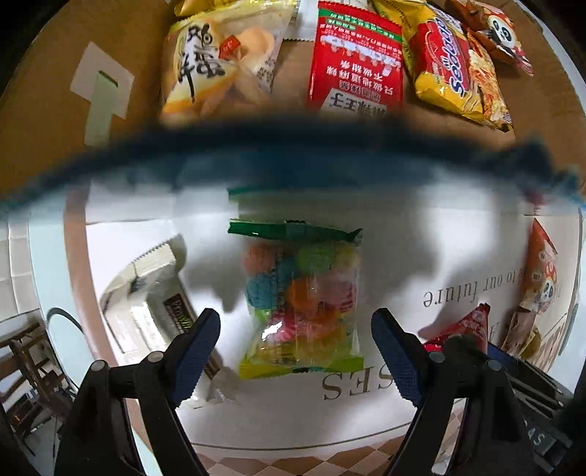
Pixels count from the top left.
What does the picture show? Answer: A gripper's dark jaws are poised around a clear packet of colorful pieces on a white printed surface, with other wrapped items nearby and more in a cardboard box.
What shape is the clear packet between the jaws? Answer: It is roughly rectangular, with flat crimped ends.
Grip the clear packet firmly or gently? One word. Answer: Gently
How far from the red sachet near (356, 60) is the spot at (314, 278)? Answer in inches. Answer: Approximately 4.9 inches.
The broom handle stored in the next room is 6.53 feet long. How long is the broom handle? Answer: The broom handle is 6.53 feet long.
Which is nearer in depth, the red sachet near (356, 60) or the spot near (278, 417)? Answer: The red sachet.
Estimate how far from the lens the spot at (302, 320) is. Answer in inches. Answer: Approximately 4.6 inches.
